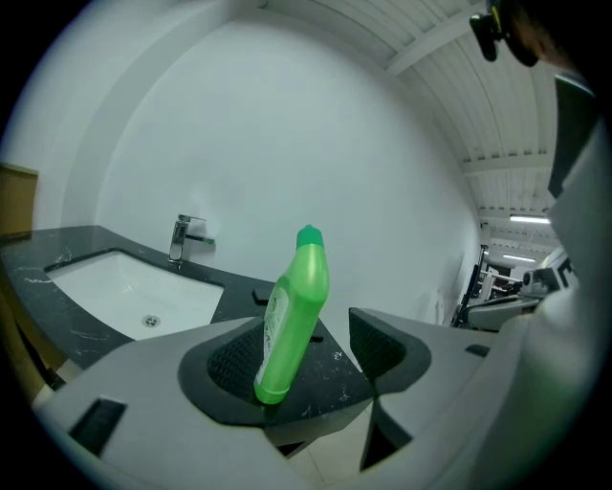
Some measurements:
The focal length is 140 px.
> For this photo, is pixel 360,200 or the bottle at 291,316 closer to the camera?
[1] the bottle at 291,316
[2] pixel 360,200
1
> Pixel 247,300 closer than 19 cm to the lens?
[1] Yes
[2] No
2
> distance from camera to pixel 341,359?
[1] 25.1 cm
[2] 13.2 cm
1
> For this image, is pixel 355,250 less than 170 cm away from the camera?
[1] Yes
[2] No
1
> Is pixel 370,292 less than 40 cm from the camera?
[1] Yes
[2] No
2
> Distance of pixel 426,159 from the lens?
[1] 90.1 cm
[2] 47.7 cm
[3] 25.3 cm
1
